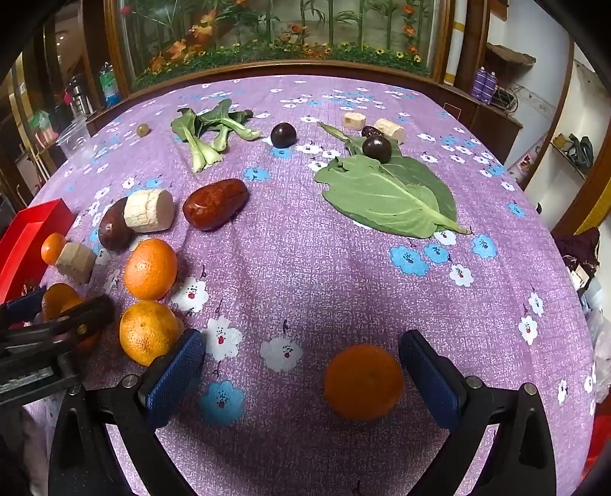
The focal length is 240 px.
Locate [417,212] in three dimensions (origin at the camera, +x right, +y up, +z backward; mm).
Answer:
(85, 37, -155)

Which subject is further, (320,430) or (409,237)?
(409,237)

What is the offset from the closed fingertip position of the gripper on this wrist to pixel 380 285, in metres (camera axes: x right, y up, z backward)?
(0.044, 0.024, 0.000)

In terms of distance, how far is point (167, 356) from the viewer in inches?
3.04

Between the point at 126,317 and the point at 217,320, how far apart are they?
1.93 inches

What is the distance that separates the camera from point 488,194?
0.606ft

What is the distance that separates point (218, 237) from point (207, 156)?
0.355ft

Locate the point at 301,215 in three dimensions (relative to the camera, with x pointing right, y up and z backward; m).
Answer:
(0.000, 0.033, -0.160)

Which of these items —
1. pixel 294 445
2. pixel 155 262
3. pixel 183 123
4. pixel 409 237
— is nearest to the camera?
pixel 294 445

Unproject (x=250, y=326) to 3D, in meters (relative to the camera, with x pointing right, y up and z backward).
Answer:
(-0.026, -0.032, -0.114)

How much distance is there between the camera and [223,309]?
0.12 m

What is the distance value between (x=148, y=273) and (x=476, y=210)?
256 millimetres

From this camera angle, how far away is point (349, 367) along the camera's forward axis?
8.6 centimetres

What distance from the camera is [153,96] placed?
34.01 inches

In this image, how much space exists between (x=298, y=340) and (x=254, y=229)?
78 mm

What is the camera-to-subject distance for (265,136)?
233mm

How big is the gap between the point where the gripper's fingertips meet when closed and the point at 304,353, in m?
0.02

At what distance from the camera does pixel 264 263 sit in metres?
0.14

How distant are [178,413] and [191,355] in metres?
0.04

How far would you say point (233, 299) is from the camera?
0.12 metres

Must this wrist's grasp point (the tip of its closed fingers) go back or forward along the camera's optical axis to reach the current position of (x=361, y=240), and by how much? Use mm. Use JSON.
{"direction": "forward", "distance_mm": 19}

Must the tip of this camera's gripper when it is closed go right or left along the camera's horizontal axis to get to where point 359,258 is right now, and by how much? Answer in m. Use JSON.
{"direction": "right", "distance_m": 0.033}

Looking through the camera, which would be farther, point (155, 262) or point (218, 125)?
point (218, 125)

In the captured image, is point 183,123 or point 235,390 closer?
point 235,390

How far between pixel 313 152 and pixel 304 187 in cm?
6.3

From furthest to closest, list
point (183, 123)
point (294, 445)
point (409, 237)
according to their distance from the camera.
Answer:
point (183, 123) → point (409, 237) → point (294, 445)

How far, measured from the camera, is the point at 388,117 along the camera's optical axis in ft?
0.96
